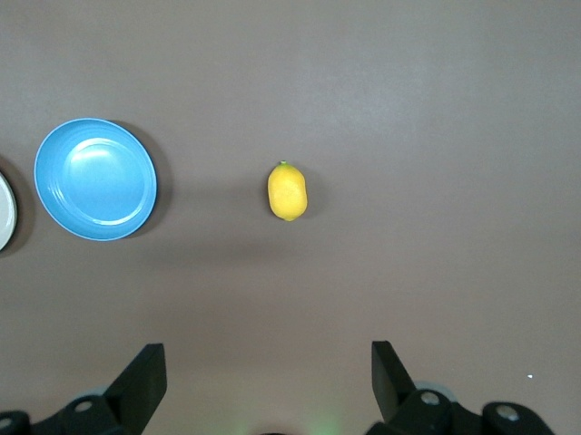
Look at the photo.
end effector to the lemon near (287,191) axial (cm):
37.0
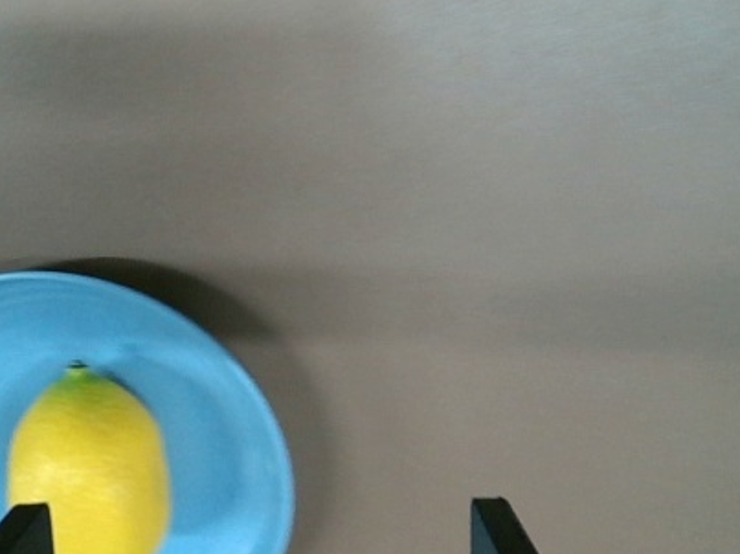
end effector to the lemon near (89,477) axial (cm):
9.7
